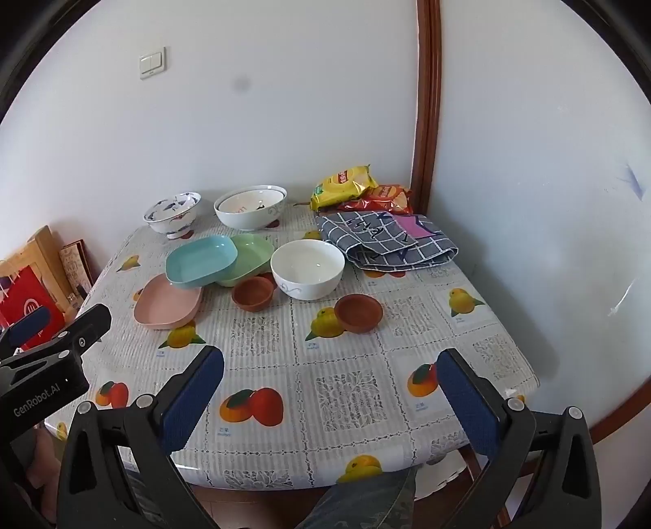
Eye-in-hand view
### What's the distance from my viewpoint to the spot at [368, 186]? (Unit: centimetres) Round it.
59 centimetres.

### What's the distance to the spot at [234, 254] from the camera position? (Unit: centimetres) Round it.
43 centimetres.

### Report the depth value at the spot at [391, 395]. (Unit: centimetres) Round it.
29 centimetres.

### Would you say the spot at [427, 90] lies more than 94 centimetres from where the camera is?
No.

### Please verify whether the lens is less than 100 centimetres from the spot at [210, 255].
Yes.

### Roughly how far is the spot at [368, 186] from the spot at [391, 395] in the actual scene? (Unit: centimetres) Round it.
48 centimetres.

